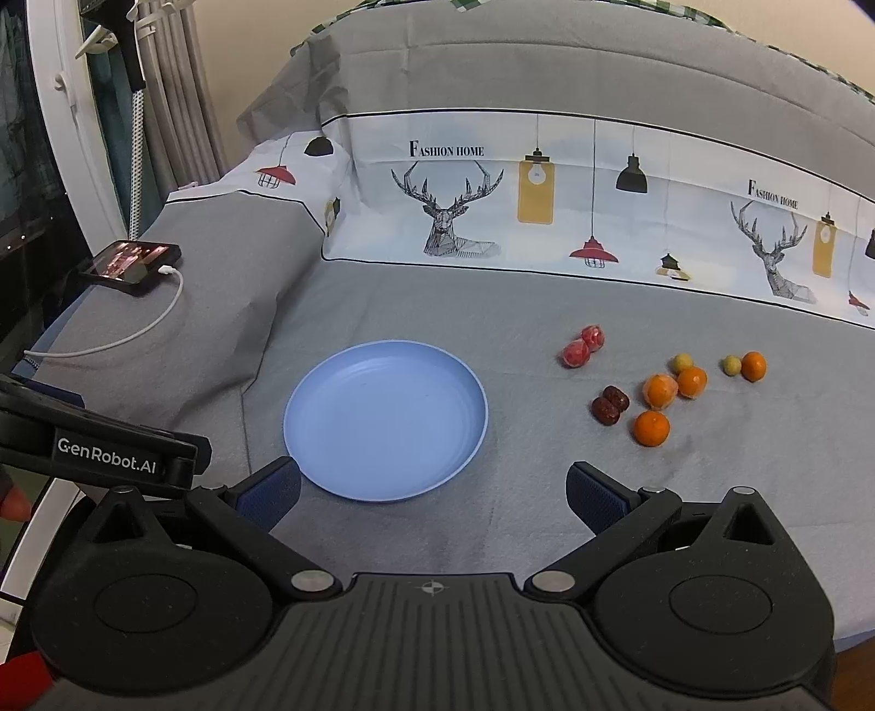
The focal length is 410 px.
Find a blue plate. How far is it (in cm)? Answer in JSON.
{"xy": [384, 420], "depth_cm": 39.6}
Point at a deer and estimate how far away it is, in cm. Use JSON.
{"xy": [442, 243], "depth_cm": 64.3}
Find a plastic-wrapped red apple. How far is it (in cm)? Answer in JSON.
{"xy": [594, 337], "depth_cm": 44.2}
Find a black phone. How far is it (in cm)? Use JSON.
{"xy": [129, 265], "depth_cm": 34.8}
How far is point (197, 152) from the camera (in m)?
0.807
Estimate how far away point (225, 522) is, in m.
0.072
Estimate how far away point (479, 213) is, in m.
0.646
